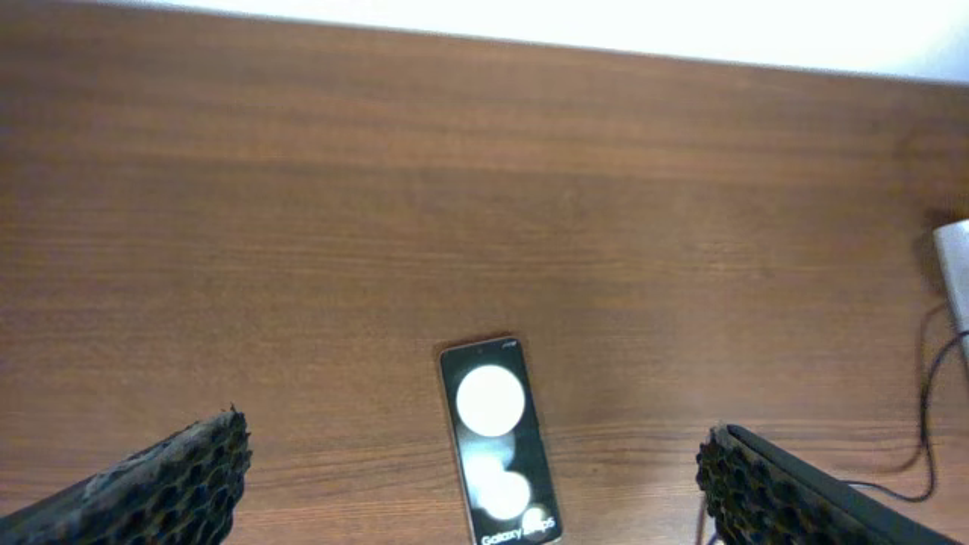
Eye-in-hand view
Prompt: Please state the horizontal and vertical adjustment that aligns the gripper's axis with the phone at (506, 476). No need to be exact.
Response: Right: 2 cm, down: 25 cm.

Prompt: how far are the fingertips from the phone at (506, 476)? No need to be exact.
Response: Roughly 33 cm.

